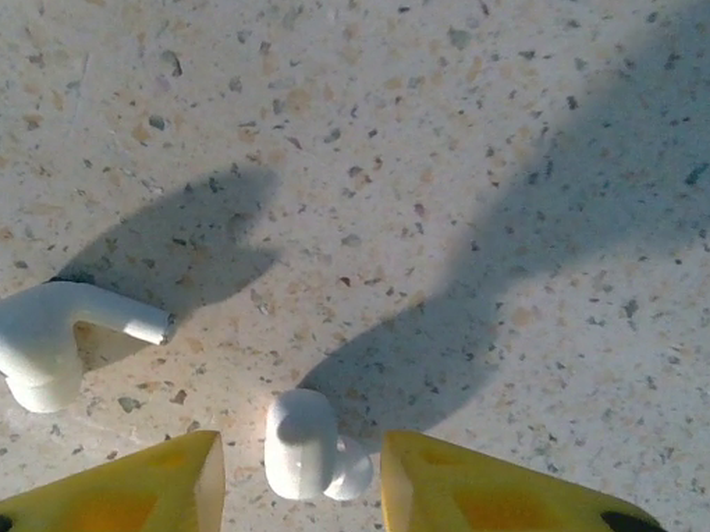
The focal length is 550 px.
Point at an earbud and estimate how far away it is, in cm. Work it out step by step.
Pixel: (312, 463)
Endpoints: (317, 494), (320, 394)
Span in pixels = sqrt((320 - 317)**2 + (494 - 394)**2) = 100 px
True span ~ 1.9 cm
Distance = focal length * true span / span in pixels = 550 * 1.9 / 100 = 10.4 cm
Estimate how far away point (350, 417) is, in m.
0.116
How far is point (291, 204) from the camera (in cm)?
10.4
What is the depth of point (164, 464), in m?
0.078
